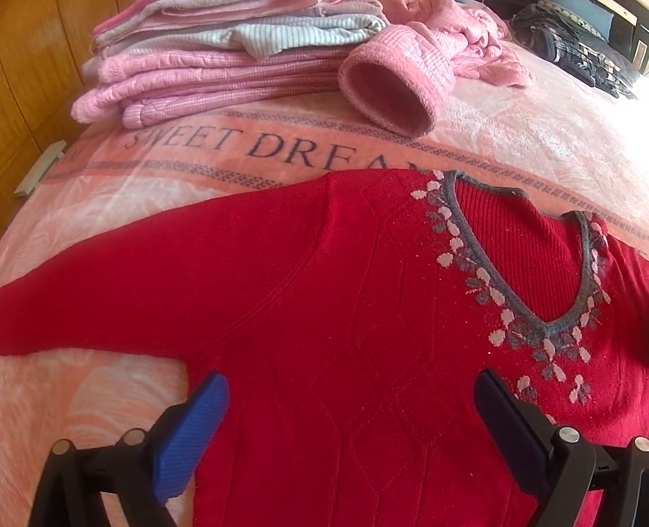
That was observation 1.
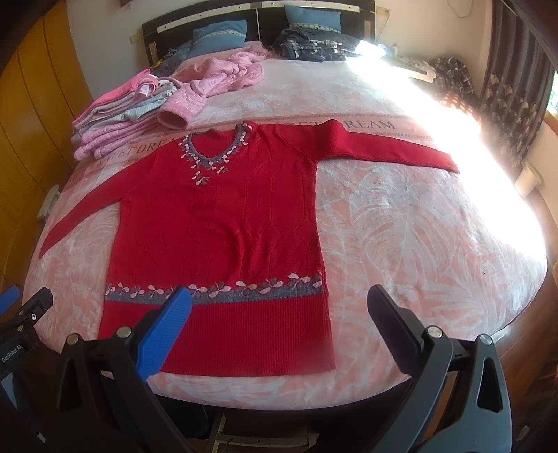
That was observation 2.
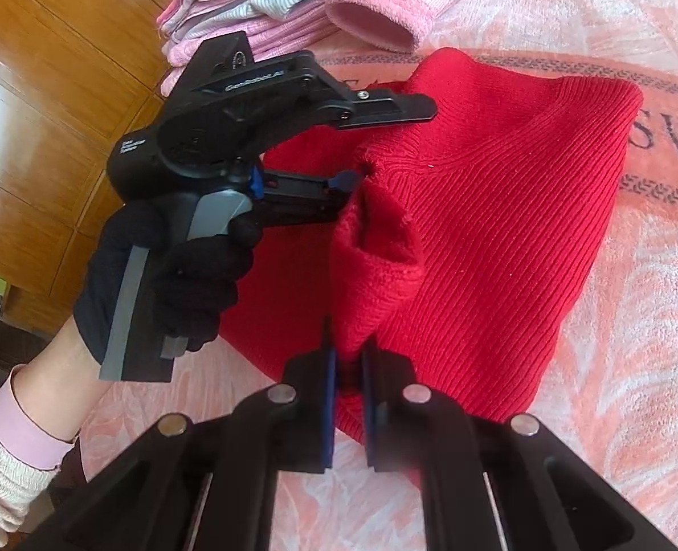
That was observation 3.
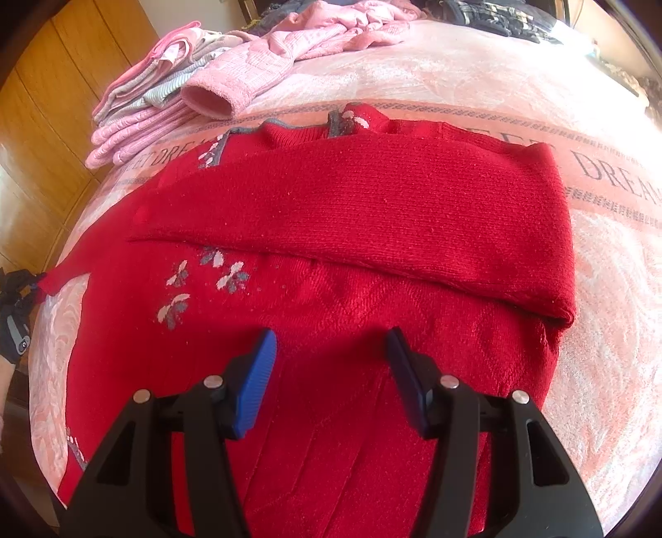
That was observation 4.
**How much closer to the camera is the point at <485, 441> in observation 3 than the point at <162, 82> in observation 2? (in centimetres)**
48.7 cm

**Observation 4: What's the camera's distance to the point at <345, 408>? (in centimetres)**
Roughly 10.7 cm

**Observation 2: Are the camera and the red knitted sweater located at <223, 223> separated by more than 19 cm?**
Yep

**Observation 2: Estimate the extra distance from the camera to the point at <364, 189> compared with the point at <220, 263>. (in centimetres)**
Roughly 6.6 cm

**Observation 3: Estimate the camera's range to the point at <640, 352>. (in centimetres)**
Roughly 13.5 cm

